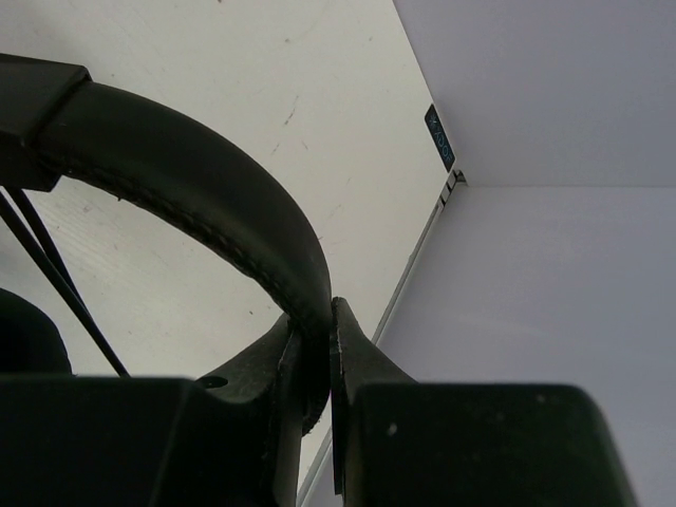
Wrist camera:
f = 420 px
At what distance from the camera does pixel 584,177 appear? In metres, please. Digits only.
0.585
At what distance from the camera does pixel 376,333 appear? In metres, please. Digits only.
0.564
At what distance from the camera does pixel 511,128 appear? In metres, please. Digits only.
0.573
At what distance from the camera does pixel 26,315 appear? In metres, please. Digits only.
0.167
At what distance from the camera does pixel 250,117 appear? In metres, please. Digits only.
0.366
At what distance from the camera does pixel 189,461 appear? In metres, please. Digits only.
0.038
